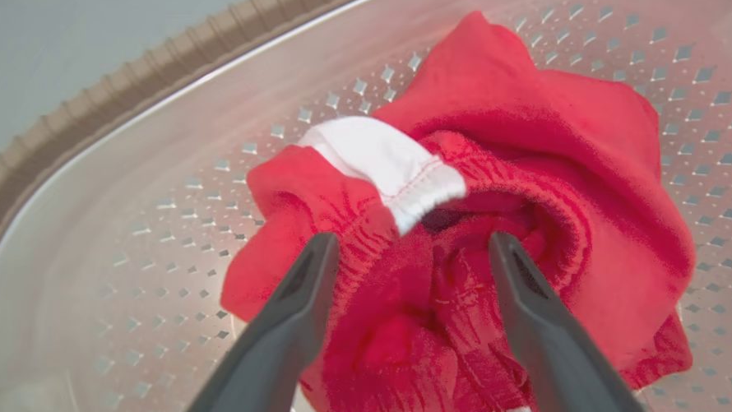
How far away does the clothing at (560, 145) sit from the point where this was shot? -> About 4.6 in.
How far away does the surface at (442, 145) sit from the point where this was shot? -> About 4.6 in.
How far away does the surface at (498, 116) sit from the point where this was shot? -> About 4.6 in.
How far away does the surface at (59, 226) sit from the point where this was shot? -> About 5.0 in.
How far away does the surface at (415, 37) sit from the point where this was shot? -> About 5.5 in.
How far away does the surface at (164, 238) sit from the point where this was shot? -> About 6.3 in.
